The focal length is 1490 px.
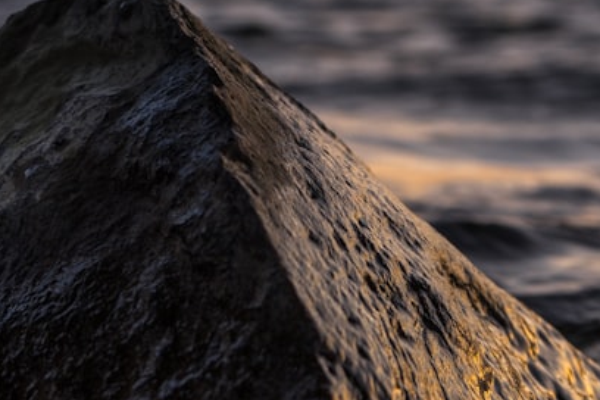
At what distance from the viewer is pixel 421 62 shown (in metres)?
16.0

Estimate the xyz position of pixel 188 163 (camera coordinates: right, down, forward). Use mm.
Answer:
(-182, -59, 2440)

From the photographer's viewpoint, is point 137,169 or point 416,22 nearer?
point 137,169

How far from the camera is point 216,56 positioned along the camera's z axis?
2.73 m

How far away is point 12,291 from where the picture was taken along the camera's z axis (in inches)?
96.0

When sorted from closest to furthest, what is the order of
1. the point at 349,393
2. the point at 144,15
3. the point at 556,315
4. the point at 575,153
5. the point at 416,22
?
1. the point at 349,393
2. the point at 144,15
3. the point at 556,315
4. the point at 575,153
5. the point at 416,22

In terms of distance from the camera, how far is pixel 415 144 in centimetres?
915

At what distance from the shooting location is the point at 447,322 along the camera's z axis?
107 inches

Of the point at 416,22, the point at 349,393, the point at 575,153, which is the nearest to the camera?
the point at 349,393

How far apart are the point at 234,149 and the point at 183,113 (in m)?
0.15

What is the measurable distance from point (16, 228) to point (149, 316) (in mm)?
369

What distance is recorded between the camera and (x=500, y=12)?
1078 inches

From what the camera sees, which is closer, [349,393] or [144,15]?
[349,393]

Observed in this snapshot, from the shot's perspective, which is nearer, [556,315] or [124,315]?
[124,315]

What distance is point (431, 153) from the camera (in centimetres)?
877

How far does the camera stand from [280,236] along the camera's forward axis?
2.32 metres

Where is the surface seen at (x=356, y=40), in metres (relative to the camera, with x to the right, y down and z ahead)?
(0.72, -2.06, 19.51)

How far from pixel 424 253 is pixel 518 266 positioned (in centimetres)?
270

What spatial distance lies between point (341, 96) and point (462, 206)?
555 centimetres

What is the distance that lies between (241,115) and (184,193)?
0.23 meters

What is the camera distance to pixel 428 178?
769cm

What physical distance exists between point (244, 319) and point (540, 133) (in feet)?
26.5

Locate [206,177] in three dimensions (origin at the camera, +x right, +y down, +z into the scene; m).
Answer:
(-0.15, -0.04, 2.39)
